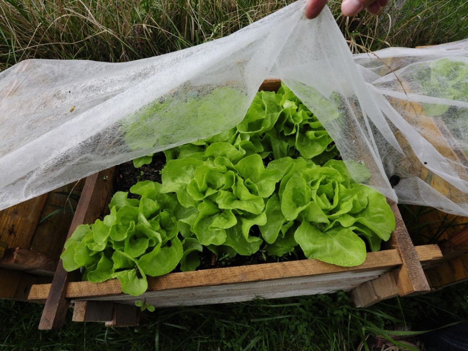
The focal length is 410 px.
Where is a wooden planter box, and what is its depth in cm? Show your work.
Location: (233, 282)
Edges: (31, 290), (441, 259)
Size in the image = sqrt((441 - 31)^2 + (290 - 259)^2) = 411 px
Physical size: about 70.5 cm
Depth = focal length * physical size / size in the image = 410 * 70.5 / 411 = 70.3 cm
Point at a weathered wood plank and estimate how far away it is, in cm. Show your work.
Location: (242, 275)
Edges: (29, 295), (439, 256)
Size in the image = sqrt((439 - 29)^2 + (295 - 256)^2) = 412 px
Physical size: about 67.5 cm
Depth = focal length * physical size / size in the image = 410 * 67.5 / 412 = 67.2 cm
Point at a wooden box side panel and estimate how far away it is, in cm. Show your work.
Location: (250, 289)
Edges: (86, 299), (384, 271)
Size in the image = sqrt((384 - 86)^2 + (299 - 271)^2) = 299 px
Physical size: about 57.8 cm
Depth = focal length * physical size / size in the image = 410 * 57.8 / 299 = 79.3 cm
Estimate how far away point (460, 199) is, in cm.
70.0
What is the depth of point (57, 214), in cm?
94.9
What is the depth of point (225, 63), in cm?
61.7
